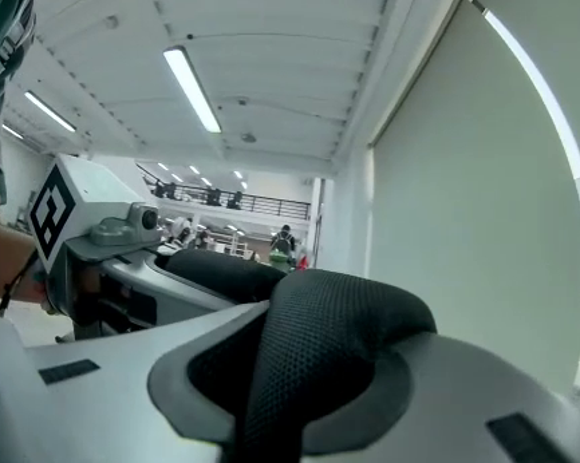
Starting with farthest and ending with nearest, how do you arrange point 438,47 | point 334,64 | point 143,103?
point 143,103 > point 334,64 > point 438,47

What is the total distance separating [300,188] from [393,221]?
136.88 inches

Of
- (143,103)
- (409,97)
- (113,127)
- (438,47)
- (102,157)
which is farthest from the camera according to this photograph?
(102,157)

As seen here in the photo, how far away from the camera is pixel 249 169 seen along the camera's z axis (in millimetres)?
3766

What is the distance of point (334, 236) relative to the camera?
10.446 feet

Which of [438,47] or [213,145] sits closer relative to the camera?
[438,47]

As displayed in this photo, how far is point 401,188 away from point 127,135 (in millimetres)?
5071

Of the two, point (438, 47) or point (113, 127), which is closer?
point (438, 47)

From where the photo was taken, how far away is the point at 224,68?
189.5 cm

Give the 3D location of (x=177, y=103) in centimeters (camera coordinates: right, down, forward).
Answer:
(-176.8, -195.6, 254.7)

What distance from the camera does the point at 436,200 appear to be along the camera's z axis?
1.136 meters

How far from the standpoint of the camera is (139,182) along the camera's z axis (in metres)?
4.226

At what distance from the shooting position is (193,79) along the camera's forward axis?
164.0 centimetres

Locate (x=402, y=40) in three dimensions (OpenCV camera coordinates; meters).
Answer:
(0.928, -1.485, 1.093)

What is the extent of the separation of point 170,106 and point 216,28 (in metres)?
1.700

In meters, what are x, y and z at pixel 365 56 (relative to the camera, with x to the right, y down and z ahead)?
(0.782, -1.734, 1.553)

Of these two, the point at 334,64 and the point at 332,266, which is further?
the point at 332,266

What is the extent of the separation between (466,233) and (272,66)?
236.7 centimetres

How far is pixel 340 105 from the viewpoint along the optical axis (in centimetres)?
228.8

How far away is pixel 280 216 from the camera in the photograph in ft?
16.415

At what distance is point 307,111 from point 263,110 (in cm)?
63.7

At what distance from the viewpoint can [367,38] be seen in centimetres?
134.3

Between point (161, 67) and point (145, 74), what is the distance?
34.9 centimetres
